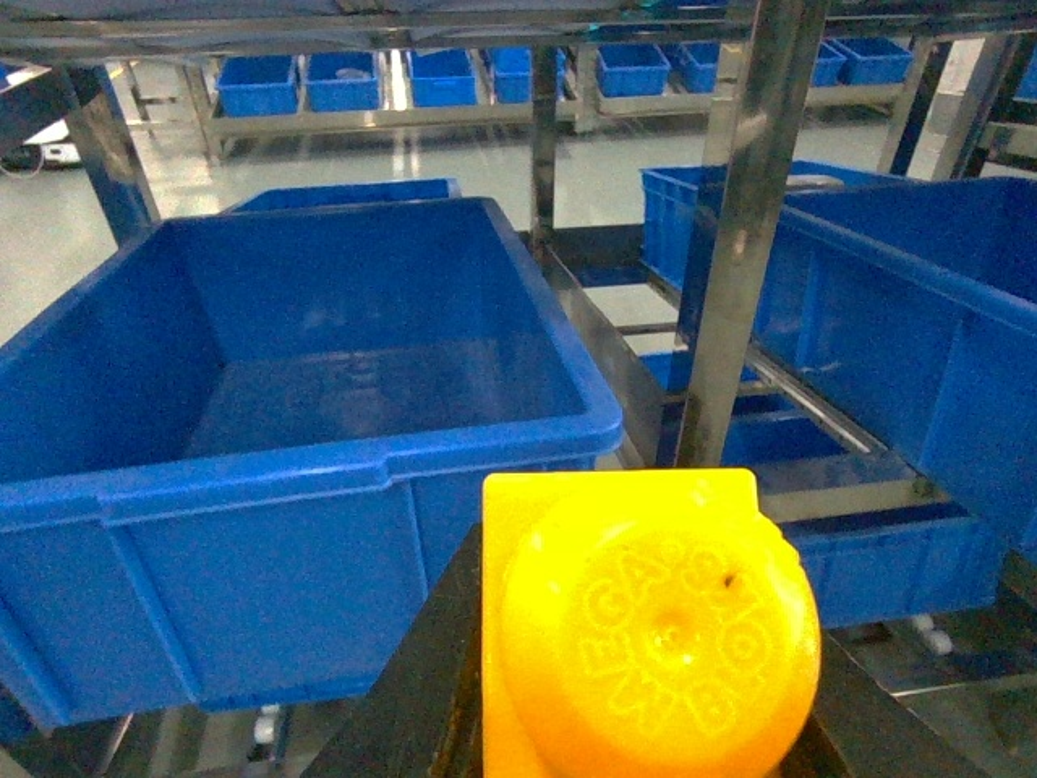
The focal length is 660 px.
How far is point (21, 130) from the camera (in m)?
0.76
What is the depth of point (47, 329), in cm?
43.5
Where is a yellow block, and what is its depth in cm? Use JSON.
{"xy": [648, 634], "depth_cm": 6.2}
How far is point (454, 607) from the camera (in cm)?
7.5
